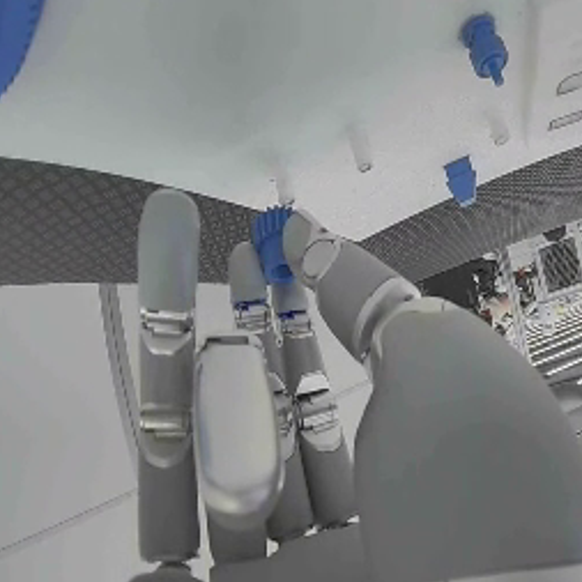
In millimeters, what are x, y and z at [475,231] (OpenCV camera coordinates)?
(236, -70, 357)

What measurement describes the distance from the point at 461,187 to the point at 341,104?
10.6cm

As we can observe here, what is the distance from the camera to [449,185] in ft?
0.61

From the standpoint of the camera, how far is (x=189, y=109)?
11.2 cm

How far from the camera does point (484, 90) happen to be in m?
0.12

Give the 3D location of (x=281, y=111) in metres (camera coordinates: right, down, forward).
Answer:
(-0.006, -0.060, 0.125)

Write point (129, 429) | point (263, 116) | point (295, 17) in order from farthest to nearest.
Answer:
1. point (129, 429)
2. point (263, 116)
3. point (295, 17)

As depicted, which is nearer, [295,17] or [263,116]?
[295,17]

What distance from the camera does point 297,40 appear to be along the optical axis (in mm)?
95

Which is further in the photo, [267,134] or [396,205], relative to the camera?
[396,205]

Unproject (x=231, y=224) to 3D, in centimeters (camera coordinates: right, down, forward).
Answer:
(-4.0, -3.6, 20.8)

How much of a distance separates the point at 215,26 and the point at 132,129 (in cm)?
4.8

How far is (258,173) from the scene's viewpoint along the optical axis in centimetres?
16.2

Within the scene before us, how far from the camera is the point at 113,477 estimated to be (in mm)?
772

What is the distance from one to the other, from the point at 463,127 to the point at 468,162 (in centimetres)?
3.3

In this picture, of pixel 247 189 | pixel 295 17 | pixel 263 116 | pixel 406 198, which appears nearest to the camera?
pixel 295 17

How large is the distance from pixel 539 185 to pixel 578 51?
20.5cm

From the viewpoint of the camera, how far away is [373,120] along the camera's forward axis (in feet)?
0.46

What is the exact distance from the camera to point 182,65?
0.306 ft

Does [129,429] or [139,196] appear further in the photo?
[129,429]

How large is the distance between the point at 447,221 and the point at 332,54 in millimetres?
261

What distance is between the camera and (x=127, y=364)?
0.77 meters

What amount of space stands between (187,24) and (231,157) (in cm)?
6.6
